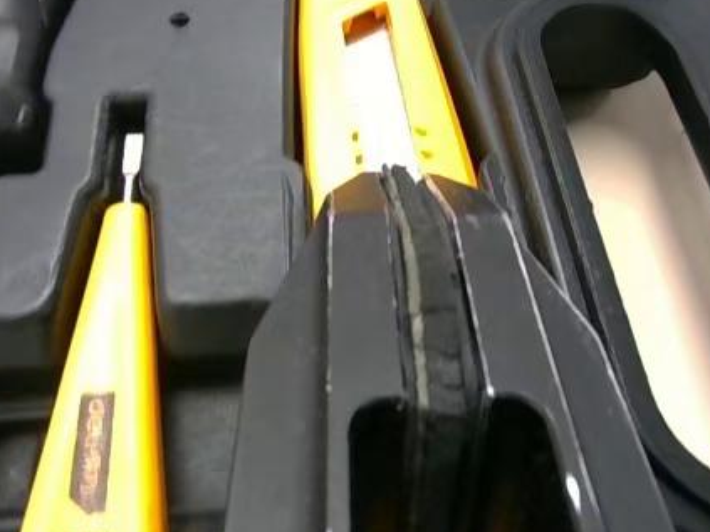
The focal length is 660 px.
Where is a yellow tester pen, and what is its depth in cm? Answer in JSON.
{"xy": [373, 116], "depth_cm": 11.5}
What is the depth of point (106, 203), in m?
0.107
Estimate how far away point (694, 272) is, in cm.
11.9
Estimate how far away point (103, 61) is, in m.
0.122
